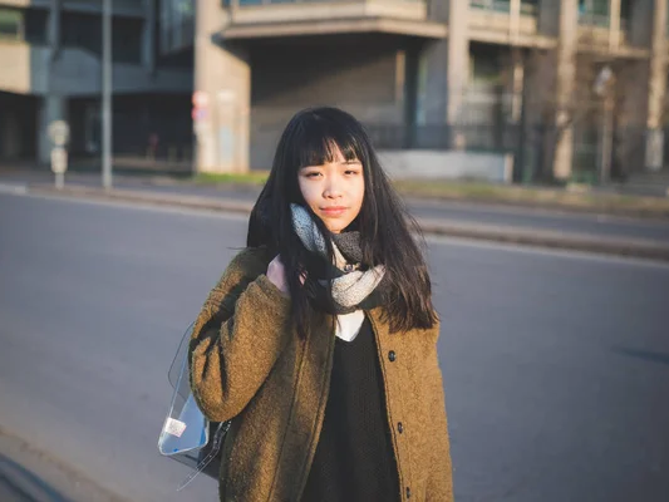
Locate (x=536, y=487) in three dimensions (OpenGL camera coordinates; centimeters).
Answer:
(107, -125, -442)

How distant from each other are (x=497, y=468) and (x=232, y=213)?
597 inches

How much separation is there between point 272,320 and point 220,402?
238 mm

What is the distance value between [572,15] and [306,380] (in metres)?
37.9

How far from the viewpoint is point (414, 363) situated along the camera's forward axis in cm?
212

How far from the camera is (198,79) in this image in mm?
38187

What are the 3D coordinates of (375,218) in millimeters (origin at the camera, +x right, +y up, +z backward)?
(104, 81, -2102)

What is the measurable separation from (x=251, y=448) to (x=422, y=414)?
440 millimetres

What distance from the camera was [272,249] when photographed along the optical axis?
2094mm

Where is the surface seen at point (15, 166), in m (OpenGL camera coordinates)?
(-18.12, 4.81, -47.03)

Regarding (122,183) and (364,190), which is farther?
(122,183)

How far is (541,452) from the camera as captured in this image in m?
4.91

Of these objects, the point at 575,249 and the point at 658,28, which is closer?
the point at 575,249

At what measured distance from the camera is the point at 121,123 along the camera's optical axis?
58.2 metres

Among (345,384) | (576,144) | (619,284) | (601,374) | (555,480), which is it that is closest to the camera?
(345,384)

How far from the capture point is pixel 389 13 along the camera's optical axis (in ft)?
113

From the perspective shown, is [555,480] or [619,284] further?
[619,284]

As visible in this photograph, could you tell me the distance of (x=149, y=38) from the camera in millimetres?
56526

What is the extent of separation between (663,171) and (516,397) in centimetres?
3127

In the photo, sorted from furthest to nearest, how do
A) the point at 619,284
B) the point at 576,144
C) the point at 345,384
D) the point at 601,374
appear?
1. the point at 576,144
2. the point at 619,284
3. the point at 601,374
4. the point at 345,384

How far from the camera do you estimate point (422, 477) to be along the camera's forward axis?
6.93 ft

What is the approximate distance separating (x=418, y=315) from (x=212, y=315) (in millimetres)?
520

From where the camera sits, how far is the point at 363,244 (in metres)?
2.06
